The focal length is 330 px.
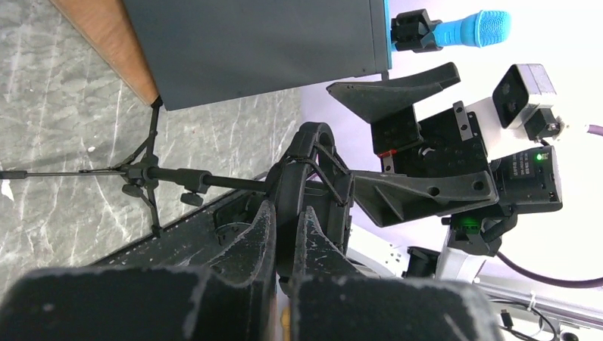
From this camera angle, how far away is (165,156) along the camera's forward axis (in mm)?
475

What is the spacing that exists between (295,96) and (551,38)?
519 millimetres

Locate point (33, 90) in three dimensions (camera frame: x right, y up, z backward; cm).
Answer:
(-26.8, 8.0, -32.8)

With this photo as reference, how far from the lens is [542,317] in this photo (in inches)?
27.27

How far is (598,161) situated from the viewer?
624 mm

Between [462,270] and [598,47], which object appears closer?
[462,270]

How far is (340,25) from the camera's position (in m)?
0.37

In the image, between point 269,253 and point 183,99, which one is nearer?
point 269,253

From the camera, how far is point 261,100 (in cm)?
66.8

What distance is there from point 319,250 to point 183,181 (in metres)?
0.28

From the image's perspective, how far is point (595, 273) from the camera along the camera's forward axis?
68.9 centimetres

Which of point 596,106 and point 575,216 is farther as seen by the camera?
point 575,216

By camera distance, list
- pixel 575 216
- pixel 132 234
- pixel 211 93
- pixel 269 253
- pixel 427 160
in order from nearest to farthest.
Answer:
pixel 269 253 < pixel 427 160 < pixel 211 93 < pixel 132 234 < pixel 575 216

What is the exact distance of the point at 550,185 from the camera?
290 millimetres

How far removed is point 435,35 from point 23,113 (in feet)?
1.70

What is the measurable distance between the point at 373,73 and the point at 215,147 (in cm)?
30.0

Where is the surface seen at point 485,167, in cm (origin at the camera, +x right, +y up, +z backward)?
(15.1, 0.3, -26.4)

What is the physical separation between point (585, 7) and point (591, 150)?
264 millimetres

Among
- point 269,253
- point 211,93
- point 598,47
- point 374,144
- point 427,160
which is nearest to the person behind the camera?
point 269,253

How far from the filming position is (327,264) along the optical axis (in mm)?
81

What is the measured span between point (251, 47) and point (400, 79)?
0.18 m

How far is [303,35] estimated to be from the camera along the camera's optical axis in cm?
37.6

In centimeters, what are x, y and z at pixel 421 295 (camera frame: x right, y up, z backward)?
(1.2, -1.2, -3.2)
